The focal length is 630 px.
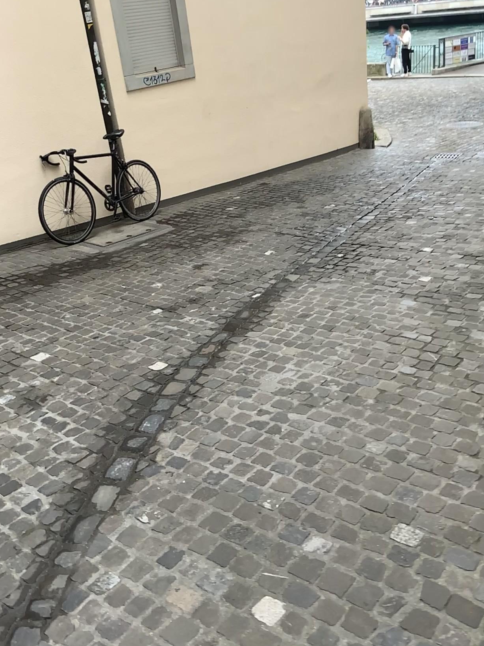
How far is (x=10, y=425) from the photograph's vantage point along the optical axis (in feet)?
10.4

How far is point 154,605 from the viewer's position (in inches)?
80.6

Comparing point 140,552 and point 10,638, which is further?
point 140,552

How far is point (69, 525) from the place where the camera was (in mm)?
2470

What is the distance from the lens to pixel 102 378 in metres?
3.58

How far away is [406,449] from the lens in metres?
2.66

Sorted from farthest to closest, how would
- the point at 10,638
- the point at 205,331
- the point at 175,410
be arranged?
1. the point at 205,331
2. the point at 175,410
3. the point at 10,638

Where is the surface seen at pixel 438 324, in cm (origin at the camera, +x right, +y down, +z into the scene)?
(119, 1, 380)

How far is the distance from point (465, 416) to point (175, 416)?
1.37 meters

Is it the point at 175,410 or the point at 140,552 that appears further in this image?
the point at 175,410

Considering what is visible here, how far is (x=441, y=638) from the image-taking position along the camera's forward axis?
71.2 inches

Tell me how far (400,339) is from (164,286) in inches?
80.7

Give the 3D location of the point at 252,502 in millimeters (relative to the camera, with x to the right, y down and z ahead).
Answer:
(41, 692, 2459)

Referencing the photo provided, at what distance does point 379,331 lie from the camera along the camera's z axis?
3814 mm

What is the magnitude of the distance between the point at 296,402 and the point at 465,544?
117cm

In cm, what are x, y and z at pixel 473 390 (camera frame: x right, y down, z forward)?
(113, 33, 307)

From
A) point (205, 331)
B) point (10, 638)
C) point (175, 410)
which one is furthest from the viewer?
point (205, 331)

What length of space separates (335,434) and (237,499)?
0.58m

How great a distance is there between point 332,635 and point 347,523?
0.48m

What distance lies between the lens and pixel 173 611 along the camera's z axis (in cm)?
202

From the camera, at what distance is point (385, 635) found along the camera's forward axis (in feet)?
6.02

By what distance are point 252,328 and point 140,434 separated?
1.30 metres

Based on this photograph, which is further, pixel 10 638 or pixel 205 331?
pixel 205 331
